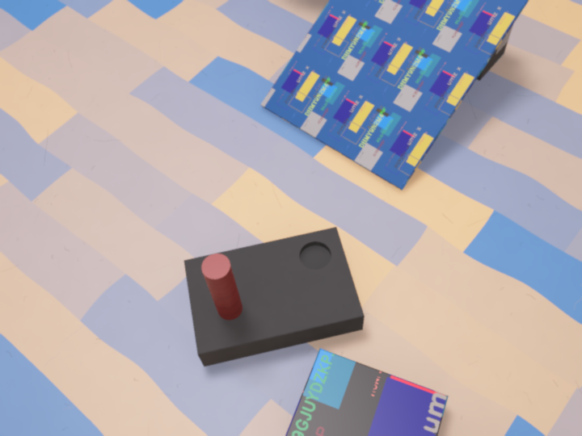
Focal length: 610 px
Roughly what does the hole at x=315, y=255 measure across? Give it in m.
0.02 m
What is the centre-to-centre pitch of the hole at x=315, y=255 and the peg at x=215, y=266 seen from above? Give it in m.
0.07 m
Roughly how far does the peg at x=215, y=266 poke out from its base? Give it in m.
0.06 m
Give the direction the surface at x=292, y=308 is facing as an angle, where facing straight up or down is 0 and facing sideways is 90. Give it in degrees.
0 deg
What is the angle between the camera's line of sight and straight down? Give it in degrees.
32 deg
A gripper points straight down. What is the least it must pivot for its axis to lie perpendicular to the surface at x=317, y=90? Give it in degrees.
26 deg
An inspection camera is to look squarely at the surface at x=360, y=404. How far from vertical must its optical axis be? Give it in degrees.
0 deg
